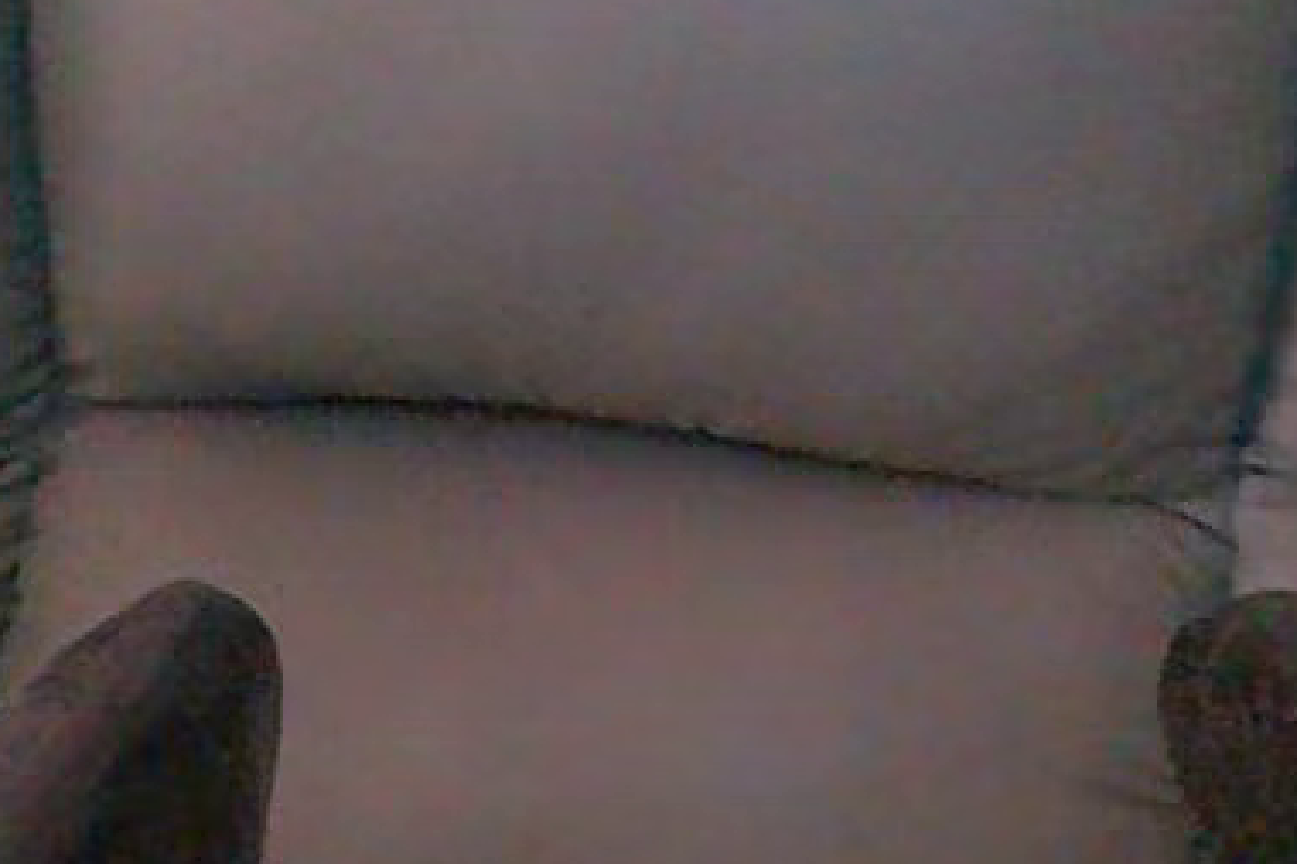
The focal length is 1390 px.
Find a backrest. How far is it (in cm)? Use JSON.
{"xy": [667, 199], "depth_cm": 52.5}
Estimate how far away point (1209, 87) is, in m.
0.492
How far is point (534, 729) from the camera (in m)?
0.569
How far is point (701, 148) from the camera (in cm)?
51.7
